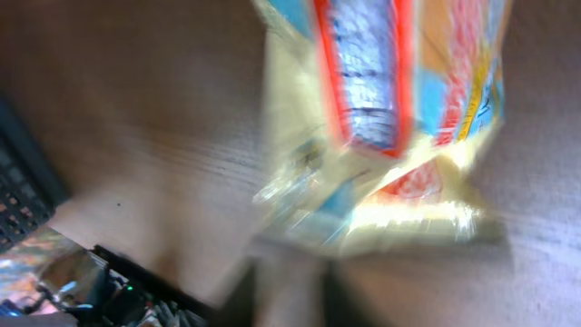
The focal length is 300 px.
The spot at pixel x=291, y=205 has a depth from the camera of 256 millimetres.
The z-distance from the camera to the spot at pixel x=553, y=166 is 141 millimetres.
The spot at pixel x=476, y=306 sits 209 millimetres from the camera.
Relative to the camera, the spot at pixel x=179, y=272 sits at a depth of 507 millimetres.
